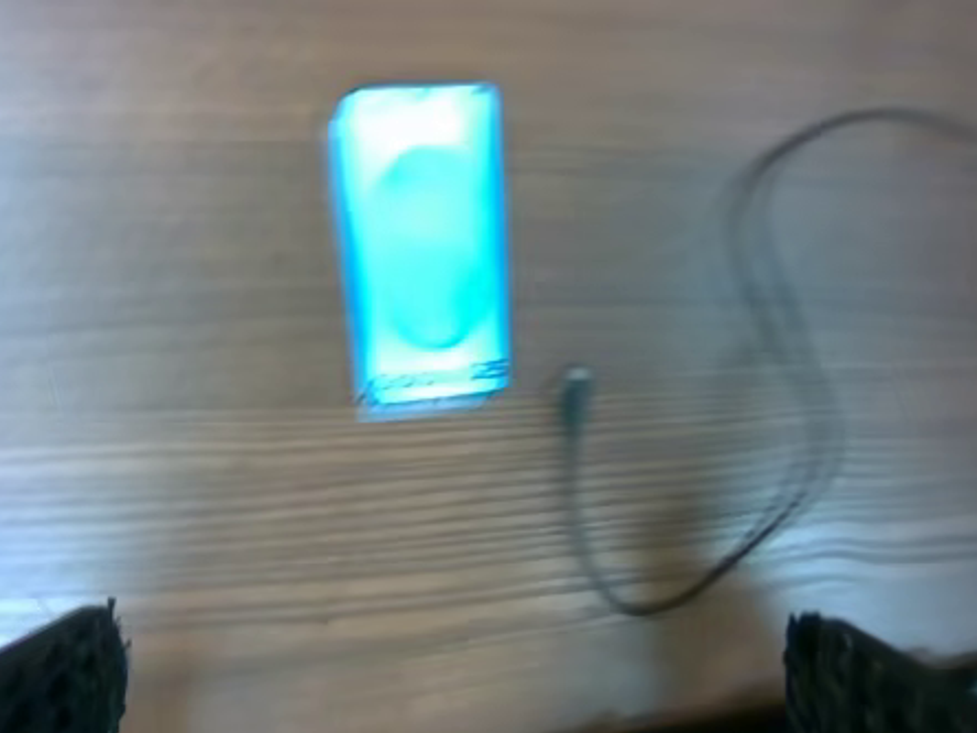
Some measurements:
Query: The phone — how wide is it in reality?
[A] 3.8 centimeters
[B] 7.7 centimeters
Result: B
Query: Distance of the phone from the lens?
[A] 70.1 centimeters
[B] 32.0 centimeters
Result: B
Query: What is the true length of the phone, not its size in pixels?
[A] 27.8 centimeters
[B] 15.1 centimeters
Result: B
